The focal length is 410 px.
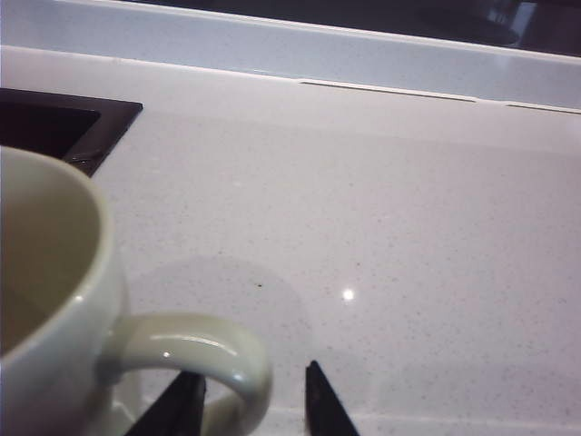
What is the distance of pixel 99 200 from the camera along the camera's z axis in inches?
4.10

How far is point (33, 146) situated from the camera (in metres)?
0.29

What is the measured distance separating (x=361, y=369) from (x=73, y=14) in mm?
425

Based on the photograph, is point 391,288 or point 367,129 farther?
point 367,129

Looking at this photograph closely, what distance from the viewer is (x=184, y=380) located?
89 millimetres

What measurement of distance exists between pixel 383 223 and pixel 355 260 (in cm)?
4.3

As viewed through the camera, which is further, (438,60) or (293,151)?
(438,60)

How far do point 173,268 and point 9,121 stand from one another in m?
0.21

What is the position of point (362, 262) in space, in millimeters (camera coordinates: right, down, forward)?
(37, 25, 231)

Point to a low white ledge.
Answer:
[300,56]

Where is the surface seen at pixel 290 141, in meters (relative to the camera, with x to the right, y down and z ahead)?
(-0.005, -0.062, 0.338)

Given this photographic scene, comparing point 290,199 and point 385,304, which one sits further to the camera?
point 290,199

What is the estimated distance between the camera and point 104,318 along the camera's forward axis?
0.09 m

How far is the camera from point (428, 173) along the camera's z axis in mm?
321

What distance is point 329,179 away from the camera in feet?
0.98

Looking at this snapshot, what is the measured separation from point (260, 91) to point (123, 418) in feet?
1.10

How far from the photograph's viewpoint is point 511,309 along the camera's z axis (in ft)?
0.70

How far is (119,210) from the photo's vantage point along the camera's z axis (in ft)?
0.80
